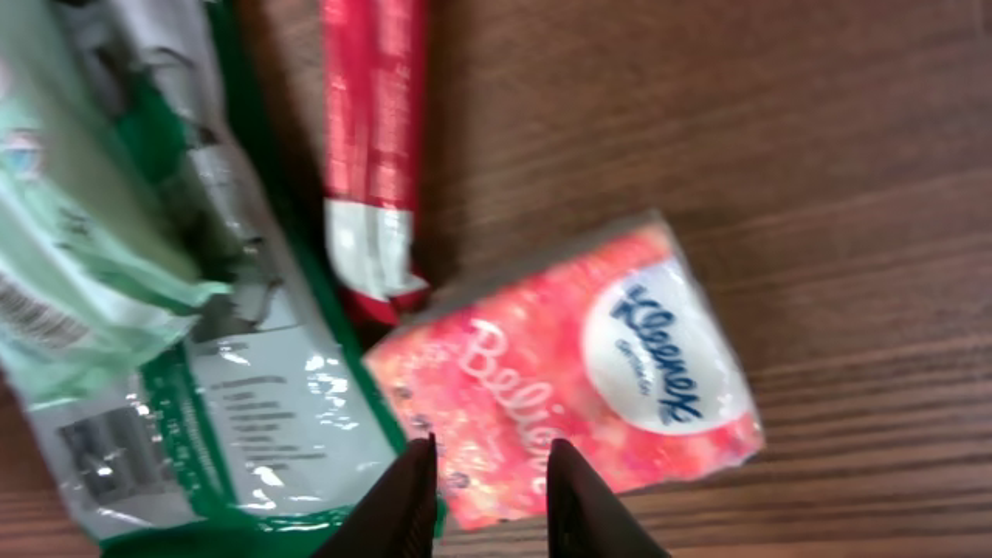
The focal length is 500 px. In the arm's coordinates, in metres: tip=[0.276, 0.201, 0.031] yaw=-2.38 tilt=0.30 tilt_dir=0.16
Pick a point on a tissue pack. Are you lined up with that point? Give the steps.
Tissue pack: at (589, 389)
Going straight down, the gripper lands at: (508, 418)
Gap right in the picture ≈ 0.017 m
Gap up in the picture ≈ 0.010 m
Picture right, in the arm's axes = (cos(yaw), sin(yaw)) = (cos(-2.38), sin(-2.38)) = (-0.724, -0.690)
Picture up, in the arm's axes = (-sin(yaw), cos(yaw)) = (0.690, -0.724)
Move = gap right × picture right + gap up × picture up = 0.017 × (-0.724, -0.690) + 0.010 × (0.690, -0.724) = (-0.005, -0.019) m
Goal = tip + move = (0.276, 0.201) + (-0.005, -0.019) = (0.271, 0.182) m
Length of the move = √((-0.005)² + (-0.019)²) = 0.01965 m
Lined up (within 0.02 m)? 0.01965 < 0.02, so yes
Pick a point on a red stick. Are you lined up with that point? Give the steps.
Red stick: at (374, 141)
Going straight down, the gripper lands at: (508, 418)
Gap right in the picture ≈ -0.035 m
Gap up in the picture ≈ 0.059 m
Picture right, in the arm's axes = (cos(yaw), sin(yaw)) = (cos(-2.38), sin(-2.38)) = (-0.724, -0.690)
Picture up, in the arm's axes = (-sin(yaw), cos(yaw)) = (0.690, -0.724)
Move = gap right × picture right + gap up × picture up = -0.035 × (-0.724, -0.690) + 0.059 × (0.690, -0.724) = (0.066, -0.019) m
Goal = tip + move = (0.276, 0.201) + (0.066, -0.019) = (0.342, 0.182) m
Length of the move = √(0.066² + (-0.019)²) = 0.069 m
Lined up (within 0.02 m)? 0.069 ≥ 0.02, so no
